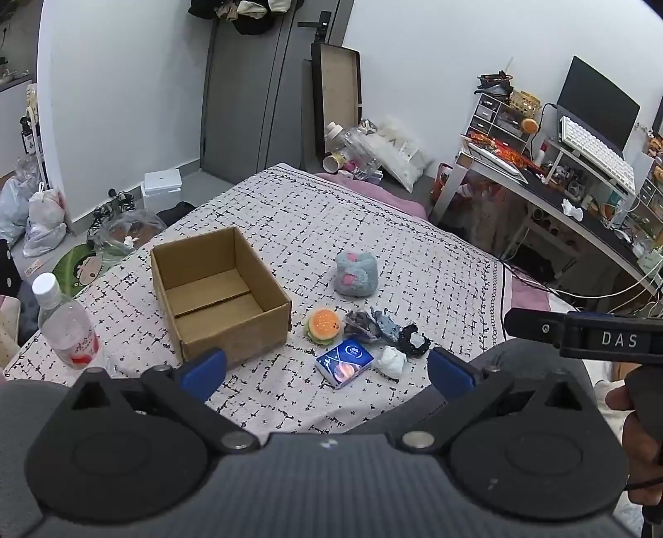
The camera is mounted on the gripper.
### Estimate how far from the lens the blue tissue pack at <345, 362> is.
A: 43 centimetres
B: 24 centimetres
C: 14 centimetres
A

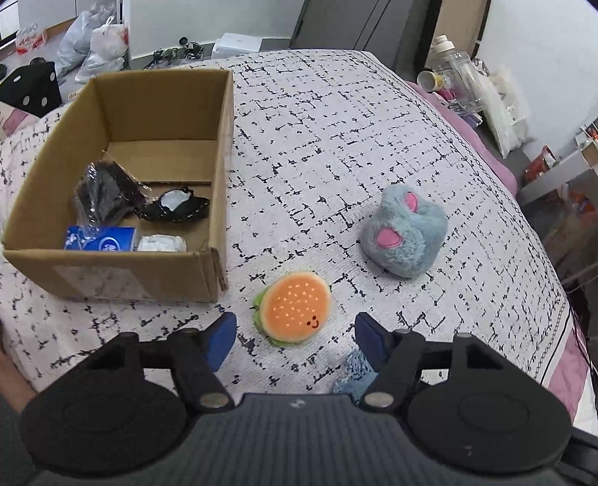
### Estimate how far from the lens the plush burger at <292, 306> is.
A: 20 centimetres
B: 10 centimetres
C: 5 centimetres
A

